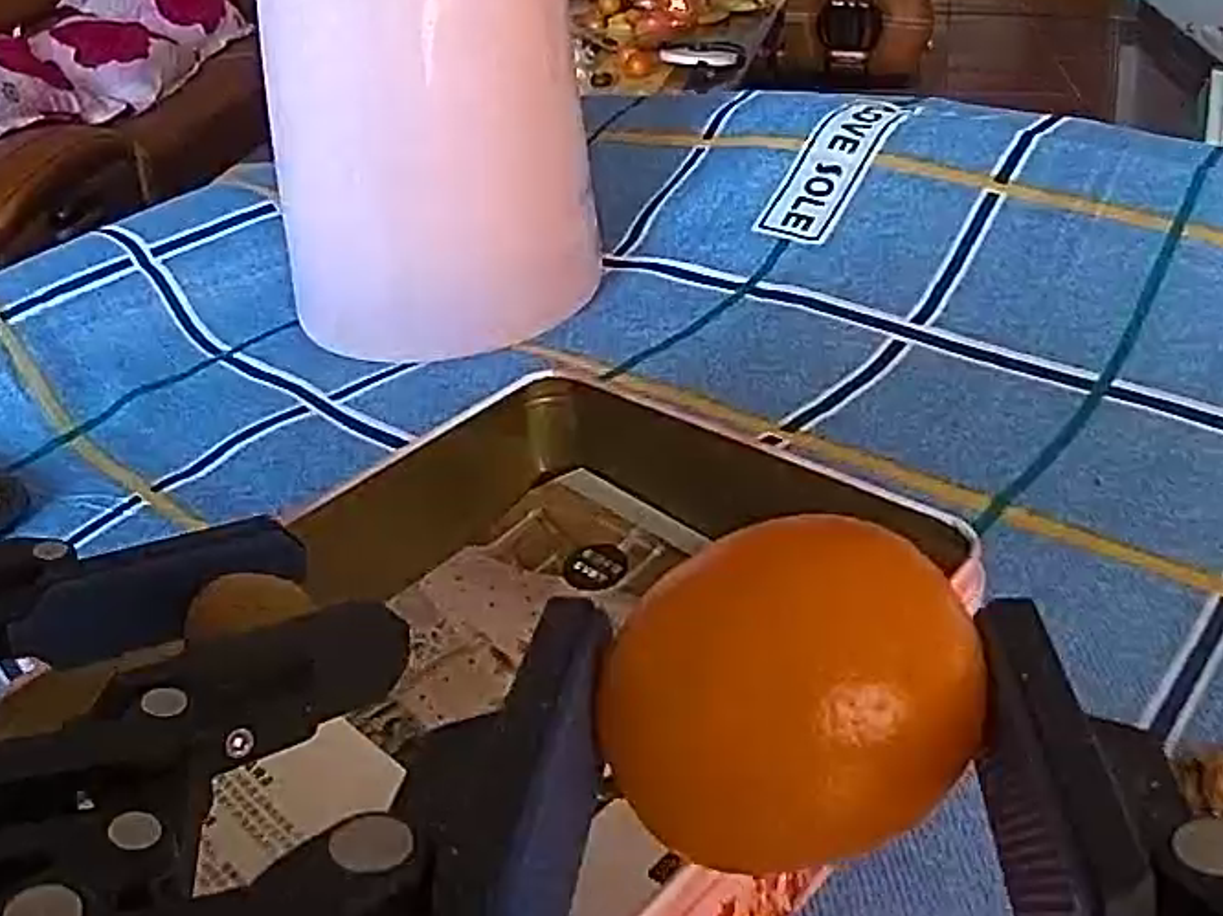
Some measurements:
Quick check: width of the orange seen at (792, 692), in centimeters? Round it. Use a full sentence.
To fit around the orange seen at (792, 692), the fingers should spread 4 centimeters.

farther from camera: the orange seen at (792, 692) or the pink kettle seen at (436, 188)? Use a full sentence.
Of the orange seen at (792, 692) and the pink kettle seen at (436, 188), the more distant from the viewpoint is the pink kettle.

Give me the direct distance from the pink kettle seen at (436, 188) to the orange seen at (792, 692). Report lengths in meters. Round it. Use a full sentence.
From the pink kettle seen at (436, 188) to the orange seen at (792, 692) it is 0.35 meters.

